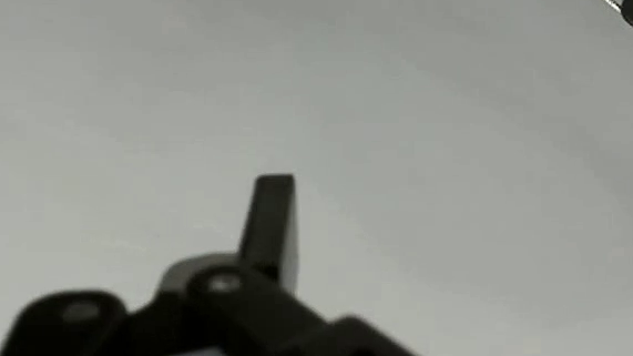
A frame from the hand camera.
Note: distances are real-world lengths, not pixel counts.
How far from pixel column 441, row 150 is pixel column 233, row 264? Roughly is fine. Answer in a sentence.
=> In the real scene, pixel column 233, row 264 and pixel column 441, row 150 are separated by 73 cm, point to point.
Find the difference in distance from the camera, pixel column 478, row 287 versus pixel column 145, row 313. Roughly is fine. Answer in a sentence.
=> The difference in camera distance, pixel column 478, row 287 minus pixel column 145, row 313, is 67 cm.
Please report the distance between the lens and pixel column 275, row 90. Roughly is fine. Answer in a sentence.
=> From where the picture was taken, pixel column 275, row 90 is about 80 cm away.
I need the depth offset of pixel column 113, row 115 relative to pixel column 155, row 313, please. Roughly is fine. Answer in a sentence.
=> Along the optical axis, pixel column 113, row 115 is offset behind pixel column 155, row 313 by 61 cm.
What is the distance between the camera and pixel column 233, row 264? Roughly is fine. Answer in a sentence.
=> Looking through the camera, pixel column 233, row 264 is about 13 cm away.
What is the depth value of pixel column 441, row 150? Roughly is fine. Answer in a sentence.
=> Pixel column 441, row 150 is at a depth of 84 cm.
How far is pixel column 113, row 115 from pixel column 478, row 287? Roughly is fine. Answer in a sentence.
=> The Euclidean distance from pixel column 113, row 115 to pixel column 478, row 287 measures 38 cm.
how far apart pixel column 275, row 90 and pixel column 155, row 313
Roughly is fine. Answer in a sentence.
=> Taking depth into account, pixel column 275, row 90 and pixel column 155, row 313 are 69 cm apart.
